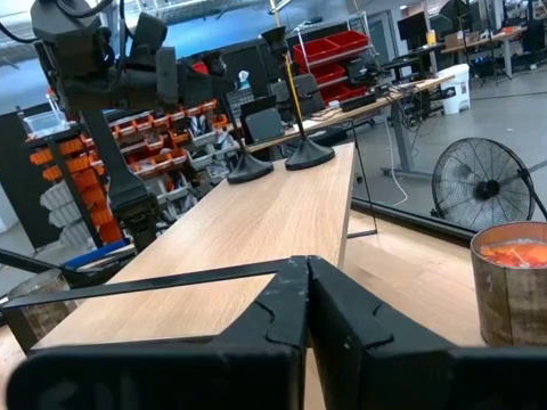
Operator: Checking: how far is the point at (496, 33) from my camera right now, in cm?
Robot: approximately 462.0 cm
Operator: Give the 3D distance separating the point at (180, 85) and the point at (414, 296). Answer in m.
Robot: approximately 0.369 m
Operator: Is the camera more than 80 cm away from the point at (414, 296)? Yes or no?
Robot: no
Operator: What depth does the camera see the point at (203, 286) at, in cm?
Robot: approximately 25.7 cm
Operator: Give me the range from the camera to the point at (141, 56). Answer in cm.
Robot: approximately 45.0 cm
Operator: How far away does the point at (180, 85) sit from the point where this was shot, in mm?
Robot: approximately 447 mm
